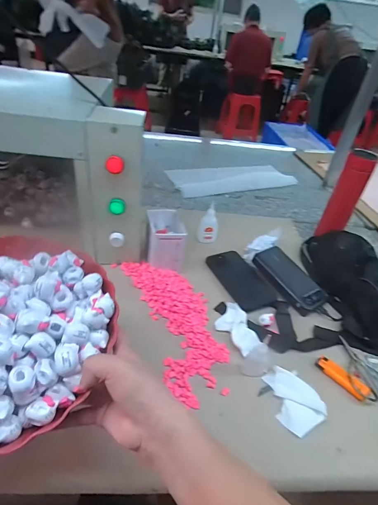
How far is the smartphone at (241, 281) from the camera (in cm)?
65.1
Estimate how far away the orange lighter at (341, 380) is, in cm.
49.7
